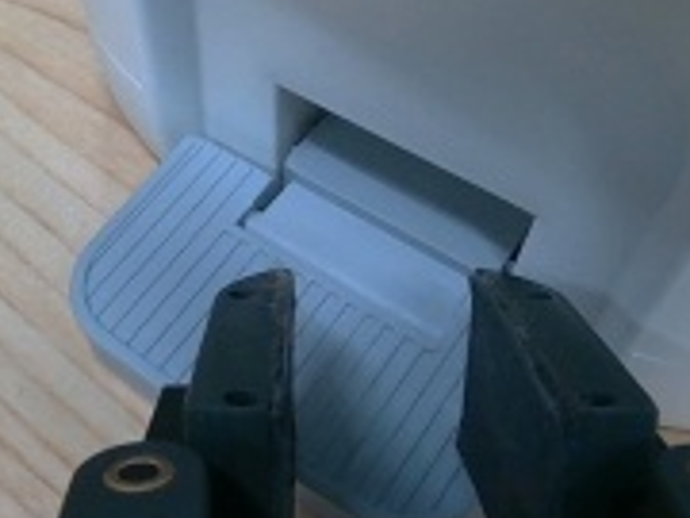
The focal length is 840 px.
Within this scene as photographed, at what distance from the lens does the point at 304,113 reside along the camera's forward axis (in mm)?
123

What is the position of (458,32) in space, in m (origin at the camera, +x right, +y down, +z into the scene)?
(0.013, -0.026, 0.098)

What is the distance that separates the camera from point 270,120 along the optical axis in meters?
0.114

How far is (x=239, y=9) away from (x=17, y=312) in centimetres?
5.9

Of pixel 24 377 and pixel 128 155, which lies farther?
pixel 128 155

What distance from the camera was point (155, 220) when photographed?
117 millimetres

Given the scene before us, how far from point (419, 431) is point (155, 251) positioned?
1.70 inches

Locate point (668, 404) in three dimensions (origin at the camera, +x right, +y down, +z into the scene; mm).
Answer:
(42, 19, 107)

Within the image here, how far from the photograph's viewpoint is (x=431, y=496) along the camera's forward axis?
9.7cm

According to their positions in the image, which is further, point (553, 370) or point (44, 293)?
point (44, 293)

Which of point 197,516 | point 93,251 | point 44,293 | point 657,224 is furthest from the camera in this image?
point 44,293

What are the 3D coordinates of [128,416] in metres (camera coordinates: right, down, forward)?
(-0.030, 0.021, 0.111)

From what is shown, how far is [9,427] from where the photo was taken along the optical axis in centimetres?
11.8

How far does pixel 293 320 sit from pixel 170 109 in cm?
4.3

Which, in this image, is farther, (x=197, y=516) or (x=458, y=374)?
(x=458, y=374)

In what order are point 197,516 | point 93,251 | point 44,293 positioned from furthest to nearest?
point 44,293 → point 93,251 → point 197,516

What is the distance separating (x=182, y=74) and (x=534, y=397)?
68mm

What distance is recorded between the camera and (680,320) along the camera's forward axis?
0.093 meters

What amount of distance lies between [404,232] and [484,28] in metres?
0.033

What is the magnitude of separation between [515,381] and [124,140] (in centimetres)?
9.9

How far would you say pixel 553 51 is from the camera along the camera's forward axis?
0.303 ft

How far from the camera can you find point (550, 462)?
7.3 cm

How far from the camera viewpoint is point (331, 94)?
0.101 meters
